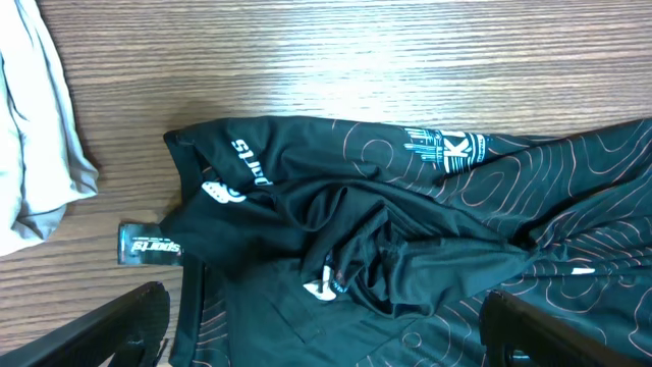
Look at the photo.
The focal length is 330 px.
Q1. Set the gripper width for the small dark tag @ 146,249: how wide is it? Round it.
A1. 4cm.

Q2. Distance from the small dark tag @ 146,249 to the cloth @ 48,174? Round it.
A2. 8cm.

